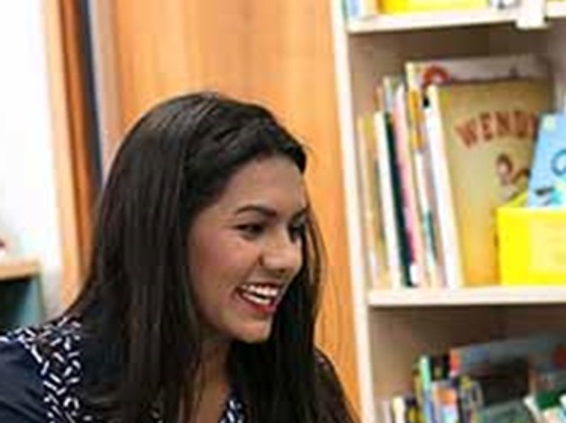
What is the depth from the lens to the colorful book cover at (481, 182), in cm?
365.8
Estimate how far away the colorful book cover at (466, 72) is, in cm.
369.9
